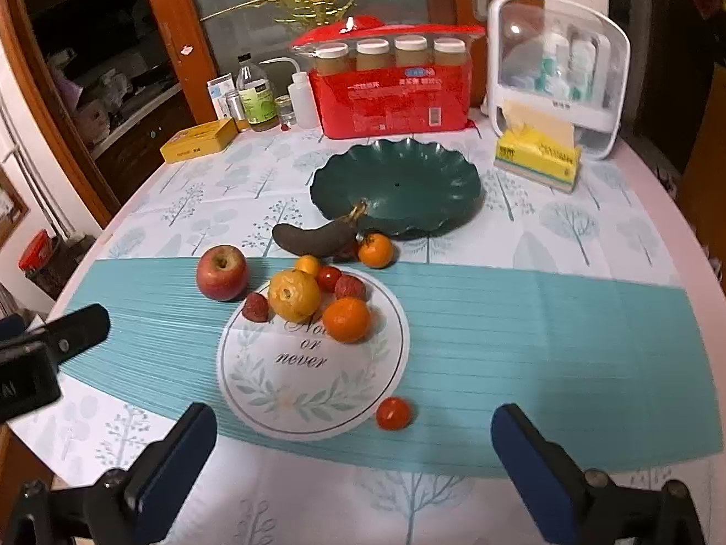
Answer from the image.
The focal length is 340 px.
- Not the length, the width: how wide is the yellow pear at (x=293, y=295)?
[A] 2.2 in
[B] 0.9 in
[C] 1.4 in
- A
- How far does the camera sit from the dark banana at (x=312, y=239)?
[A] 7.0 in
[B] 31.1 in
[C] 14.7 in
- C
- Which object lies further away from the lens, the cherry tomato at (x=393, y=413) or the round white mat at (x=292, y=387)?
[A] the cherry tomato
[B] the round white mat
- B
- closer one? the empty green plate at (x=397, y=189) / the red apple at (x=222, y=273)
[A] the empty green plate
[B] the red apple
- B
